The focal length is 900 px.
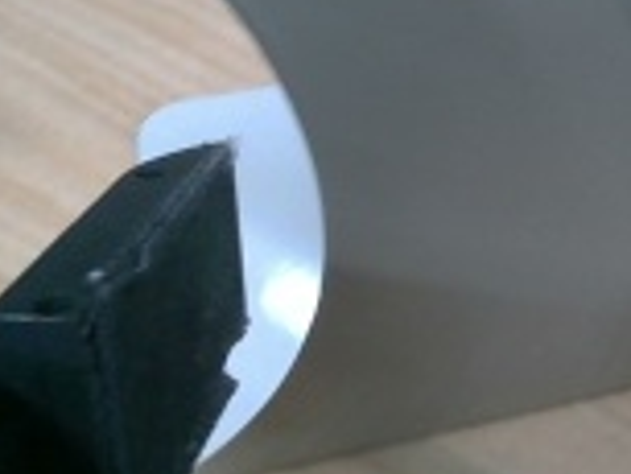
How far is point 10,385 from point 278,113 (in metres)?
0.127

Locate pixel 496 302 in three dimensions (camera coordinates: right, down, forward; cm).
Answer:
(2.4, 0.9, 11.6)

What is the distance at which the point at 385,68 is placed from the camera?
0.078 m

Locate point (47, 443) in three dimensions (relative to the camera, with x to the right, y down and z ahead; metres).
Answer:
(-0.019, 0.015, 0.071)

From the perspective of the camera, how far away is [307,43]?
77mm

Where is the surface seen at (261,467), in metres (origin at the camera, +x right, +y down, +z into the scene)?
(-0.007, 0.034, 0.139)

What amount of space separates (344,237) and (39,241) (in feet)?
0.296

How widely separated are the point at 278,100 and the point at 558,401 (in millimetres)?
89

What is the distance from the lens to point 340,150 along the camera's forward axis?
88mm

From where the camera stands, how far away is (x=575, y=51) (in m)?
0.086

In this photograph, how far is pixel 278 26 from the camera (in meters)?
0.076

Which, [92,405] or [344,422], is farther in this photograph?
[344,422]

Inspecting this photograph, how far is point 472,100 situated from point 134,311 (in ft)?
0.127

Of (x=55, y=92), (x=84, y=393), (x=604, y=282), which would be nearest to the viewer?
(x=84, y=393)

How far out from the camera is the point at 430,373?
12.6 cm

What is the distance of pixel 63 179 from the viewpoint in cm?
18.3

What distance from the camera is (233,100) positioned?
0.193 meters

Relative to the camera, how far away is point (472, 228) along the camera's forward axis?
0.341 feet

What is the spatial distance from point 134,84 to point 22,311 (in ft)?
0.452

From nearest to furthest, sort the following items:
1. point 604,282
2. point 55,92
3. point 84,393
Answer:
point 84,393 < point 604,282 < point 55,92

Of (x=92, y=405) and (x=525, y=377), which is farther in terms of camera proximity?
(x=525, y=377)

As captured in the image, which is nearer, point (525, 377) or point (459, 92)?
point (459, 92)

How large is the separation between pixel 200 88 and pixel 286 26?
12.4 centimetres
